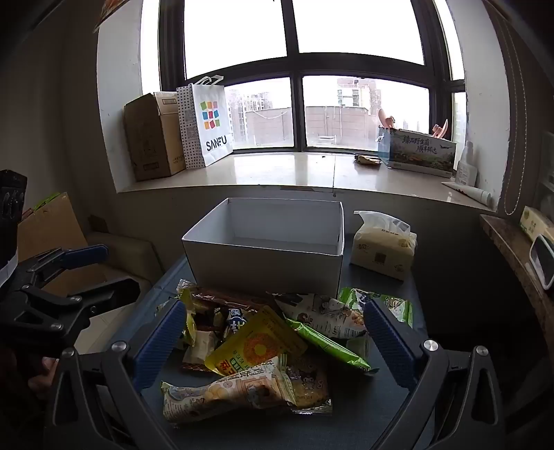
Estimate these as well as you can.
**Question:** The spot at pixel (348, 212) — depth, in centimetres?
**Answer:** ~54.0 cm

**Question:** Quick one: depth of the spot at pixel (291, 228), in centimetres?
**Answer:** ~53.0 cm

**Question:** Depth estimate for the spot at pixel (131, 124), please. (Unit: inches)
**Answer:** ~27.4 in

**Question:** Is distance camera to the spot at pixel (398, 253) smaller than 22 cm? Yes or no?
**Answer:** no

